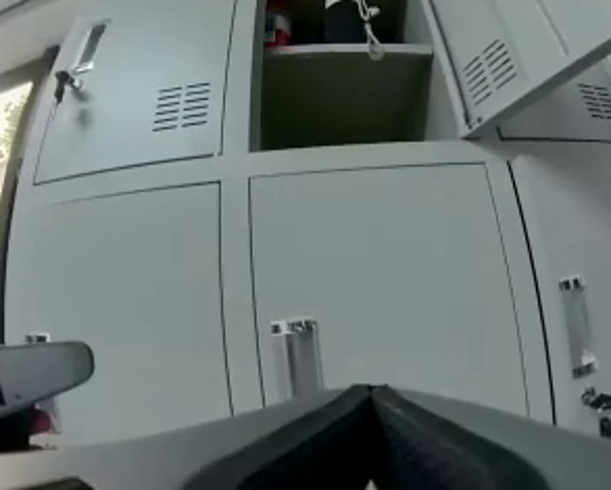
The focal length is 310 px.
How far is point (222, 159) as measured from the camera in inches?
12.99

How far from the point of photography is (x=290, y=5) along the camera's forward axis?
1.742 ft

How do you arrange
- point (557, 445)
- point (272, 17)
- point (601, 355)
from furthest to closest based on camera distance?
point (272, 17) > point (601, 355) > point (557, 445)

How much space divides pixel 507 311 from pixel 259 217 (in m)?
0.27

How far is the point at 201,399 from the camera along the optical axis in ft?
0.93

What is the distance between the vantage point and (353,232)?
303 millimetres

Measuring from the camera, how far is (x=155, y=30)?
38.4 centimetres

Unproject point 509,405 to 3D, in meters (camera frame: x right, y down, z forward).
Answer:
(0.198, 0.166, 0.254)

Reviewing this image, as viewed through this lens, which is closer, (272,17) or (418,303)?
(418,303)

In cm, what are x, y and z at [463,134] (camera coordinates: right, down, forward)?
(17.5, -12.6, 31.1)

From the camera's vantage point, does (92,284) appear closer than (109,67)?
Yes

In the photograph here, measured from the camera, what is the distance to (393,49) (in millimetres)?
410

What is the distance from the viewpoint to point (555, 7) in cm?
19.3

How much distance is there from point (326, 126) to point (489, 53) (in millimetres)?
349

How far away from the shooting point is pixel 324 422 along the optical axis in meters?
0.08

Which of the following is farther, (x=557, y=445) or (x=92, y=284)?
(x=92, y=284)

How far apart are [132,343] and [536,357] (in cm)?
40.9

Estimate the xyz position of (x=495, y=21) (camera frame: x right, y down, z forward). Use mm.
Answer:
(205, -257, 267)

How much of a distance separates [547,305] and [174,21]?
59.5cm

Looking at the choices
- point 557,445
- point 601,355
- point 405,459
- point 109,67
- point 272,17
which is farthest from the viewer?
point 272,17

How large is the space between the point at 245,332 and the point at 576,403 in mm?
349

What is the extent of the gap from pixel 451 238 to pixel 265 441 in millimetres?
277

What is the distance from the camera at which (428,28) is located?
404 millimetres
